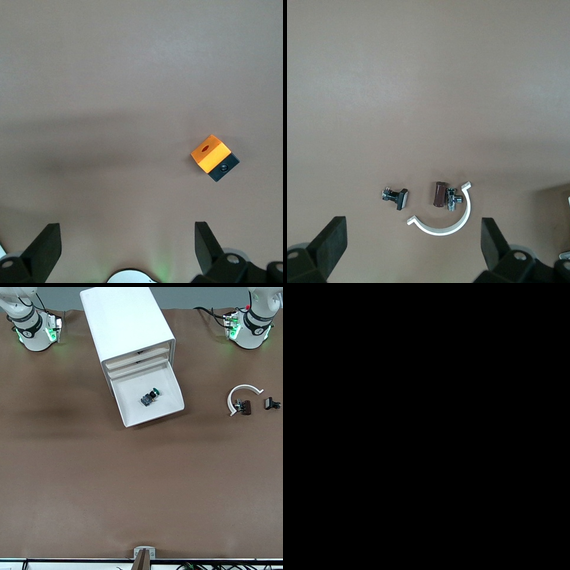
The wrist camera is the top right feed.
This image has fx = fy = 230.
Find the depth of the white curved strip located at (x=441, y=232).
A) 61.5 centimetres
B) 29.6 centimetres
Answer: A
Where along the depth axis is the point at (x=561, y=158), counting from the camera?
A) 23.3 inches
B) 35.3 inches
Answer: A
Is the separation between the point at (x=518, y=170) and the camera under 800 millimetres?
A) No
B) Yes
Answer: B
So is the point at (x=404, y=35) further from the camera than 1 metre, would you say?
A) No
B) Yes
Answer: A
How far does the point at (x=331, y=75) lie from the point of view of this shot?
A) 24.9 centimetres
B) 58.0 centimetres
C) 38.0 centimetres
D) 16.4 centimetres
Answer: B
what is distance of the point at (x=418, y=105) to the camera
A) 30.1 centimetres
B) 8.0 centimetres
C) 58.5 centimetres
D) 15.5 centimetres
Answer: C
